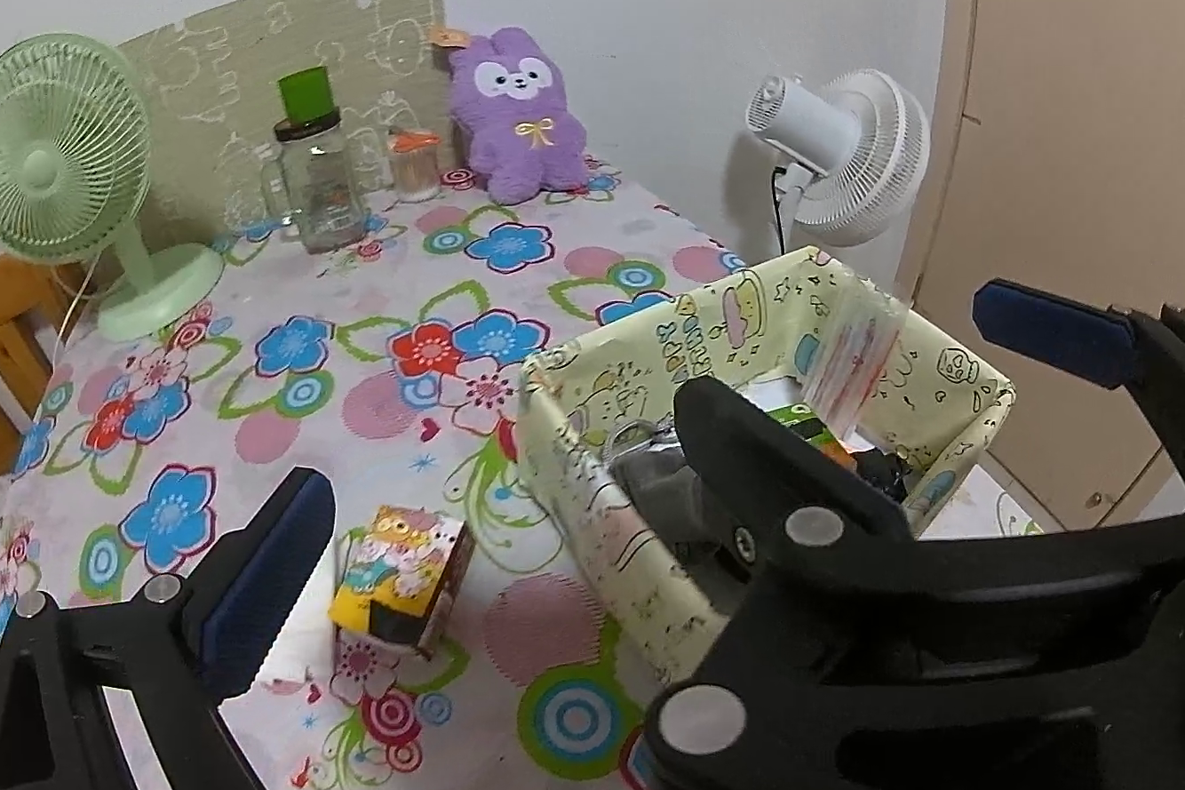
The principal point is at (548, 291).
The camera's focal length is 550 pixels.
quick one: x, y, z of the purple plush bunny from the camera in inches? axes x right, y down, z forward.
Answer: (-2.1, -9.4, 22.2)
